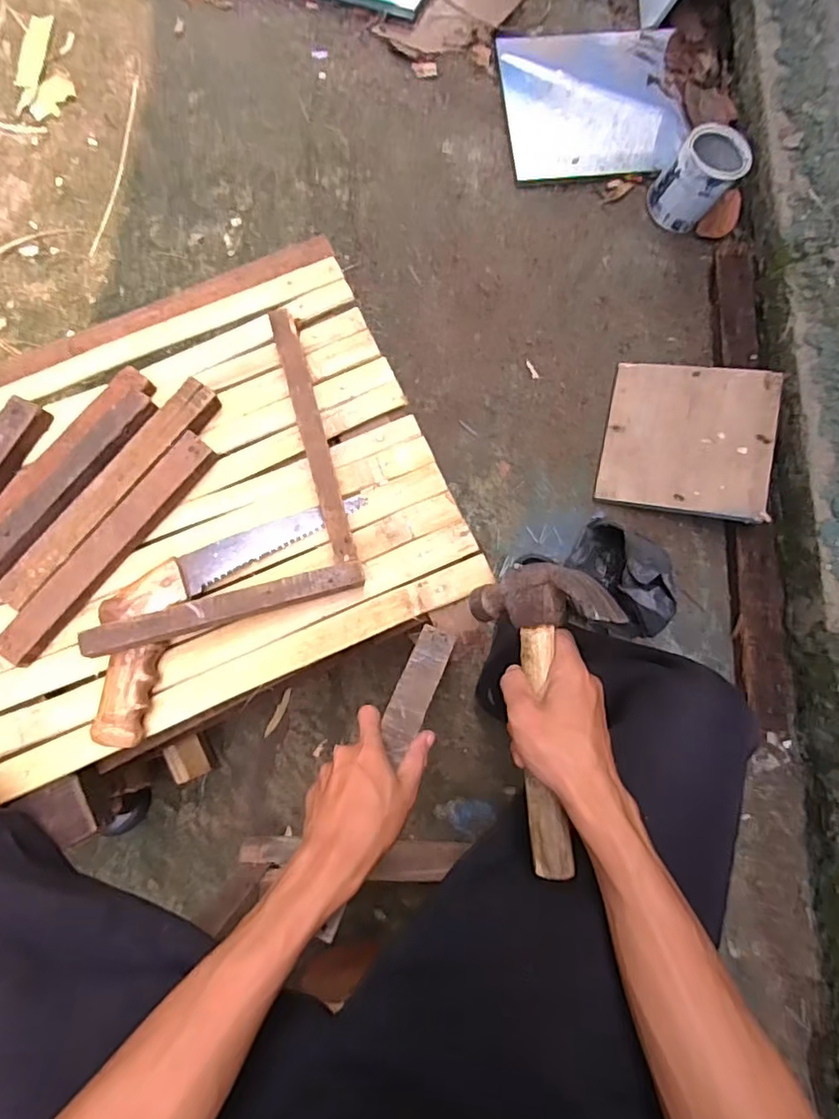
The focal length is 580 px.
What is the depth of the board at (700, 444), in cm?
93.1
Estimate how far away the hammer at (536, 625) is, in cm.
40.9
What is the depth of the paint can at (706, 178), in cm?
101.7
